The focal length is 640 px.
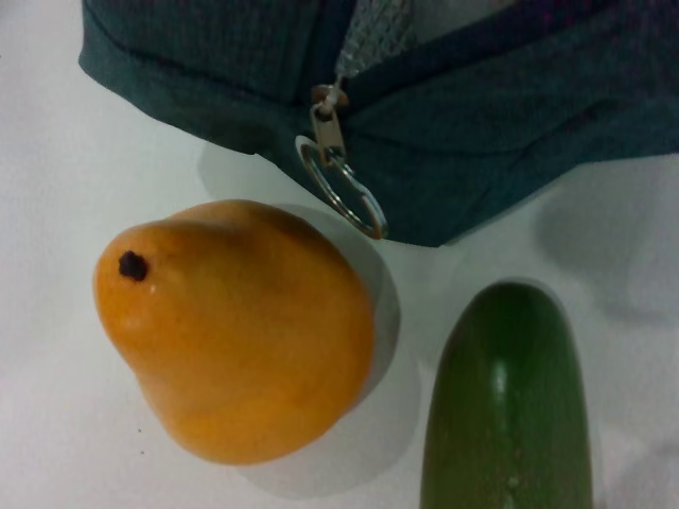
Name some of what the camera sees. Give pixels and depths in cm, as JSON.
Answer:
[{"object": "pear", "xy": [240, 329], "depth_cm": 15.3}, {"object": "cucumber", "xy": [509, 404], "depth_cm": 16.6}]

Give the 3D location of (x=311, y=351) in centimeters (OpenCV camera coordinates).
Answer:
(-1.0, 2.6, 17.2)

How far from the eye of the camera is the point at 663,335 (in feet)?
0.723

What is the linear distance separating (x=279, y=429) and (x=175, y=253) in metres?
0.061

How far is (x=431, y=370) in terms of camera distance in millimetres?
223

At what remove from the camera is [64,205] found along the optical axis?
0.793ft

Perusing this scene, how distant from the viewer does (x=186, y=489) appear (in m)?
0.221

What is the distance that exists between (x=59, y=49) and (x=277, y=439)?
0.180m

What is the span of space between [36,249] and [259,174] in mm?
86

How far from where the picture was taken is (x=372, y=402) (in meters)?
0.222

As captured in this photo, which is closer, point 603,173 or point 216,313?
point 216,313

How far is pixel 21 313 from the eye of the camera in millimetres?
235

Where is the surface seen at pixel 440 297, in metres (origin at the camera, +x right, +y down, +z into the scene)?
(0.033, 0.014, 0.227)

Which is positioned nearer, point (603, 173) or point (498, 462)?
point (498, 462)

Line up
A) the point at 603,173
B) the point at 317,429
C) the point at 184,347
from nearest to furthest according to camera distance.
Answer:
the point at 184,347, the point at 317,429, the point at 603,173

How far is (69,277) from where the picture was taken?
0.776 feet

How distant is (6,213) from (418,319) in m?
0.158

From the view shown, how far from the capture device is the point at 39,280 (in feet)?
0.776
